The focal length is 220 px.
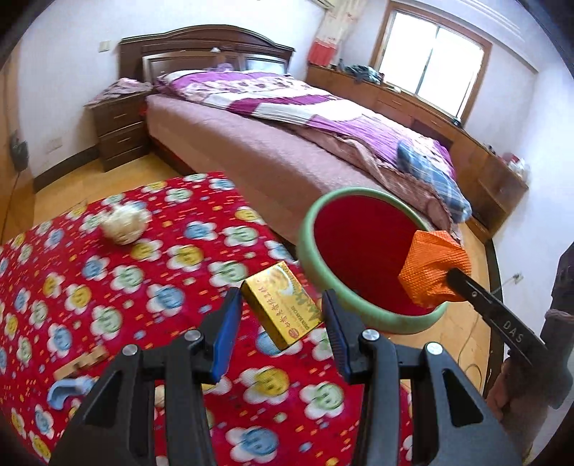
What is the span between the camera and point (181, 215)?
0.897 feet

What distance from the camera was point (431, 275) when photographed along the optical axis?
176 mm

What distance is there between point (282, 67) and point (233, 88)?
1.389m

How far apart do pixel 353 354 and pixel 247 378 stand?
0.422 ft

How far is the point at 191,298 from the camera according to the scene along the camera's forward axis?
0.200 metres

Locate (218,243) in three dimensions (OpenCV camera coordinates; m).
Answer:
(-0.078, 0.008, 0.253)

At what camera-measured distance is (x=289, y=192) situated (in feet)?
2.426

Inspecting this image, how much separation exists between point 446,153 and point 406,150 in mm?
1261

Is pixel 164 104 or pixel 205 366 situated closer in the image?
pixel 205 366

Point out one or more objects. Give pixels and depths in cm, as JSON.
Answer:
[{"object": "yellow box", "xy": [283, 308], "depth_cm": 10.5}]

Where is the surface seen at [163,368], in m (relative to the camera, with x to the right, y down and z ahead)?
(-0.044, 0.048, 0.061)

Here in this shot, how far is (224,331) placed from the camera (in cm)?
8.1

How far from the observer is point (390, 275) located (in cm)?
40.0

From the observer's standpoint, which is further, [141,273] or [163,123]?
[163,123]

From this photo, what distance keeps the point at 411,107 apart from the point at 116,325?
3080mm

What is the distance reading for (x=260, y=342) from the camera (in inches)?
7.20

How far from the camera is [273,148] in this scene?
2.450 ft
